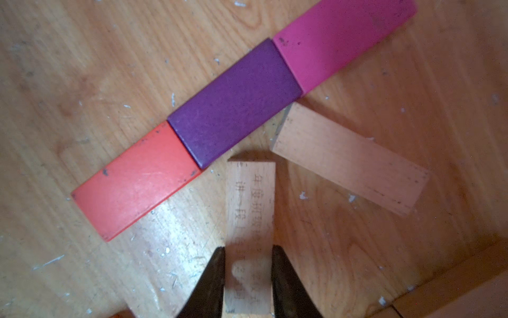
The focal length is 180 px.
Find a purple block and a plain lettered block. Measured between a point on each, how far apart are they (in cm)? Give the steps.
Purple block: pixel (249, 93), depth ≈ 8.3 cm
Plain lettered block: pixel (313, 141), depth ≈ 8.5 cm
Gap in the image plane ≈ 3.7 cm
Depth gap = 8.5 - 8.3 = 0.2 cm
Straight-line distance = √(gap in the image plane² + depth gap²) = √(3.7² + 0.2²) = 3.7 cm
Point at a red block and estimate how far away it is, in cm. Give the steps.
Location: (156, 167)
Edges: (87, 217), (183, 146)
Span in pixels = √((183 - 87)² + (217 - 146)²) = 119 px
Physical span ≈ 6.0 cm
Distance from the camera = focal length · physical span / span in pixels = 180 · 6.0 / 119 = 9.1 cm
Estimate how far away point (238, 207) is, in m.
0.084
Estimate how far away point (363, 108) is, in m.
0.096
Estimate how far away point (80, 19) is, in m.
0.095
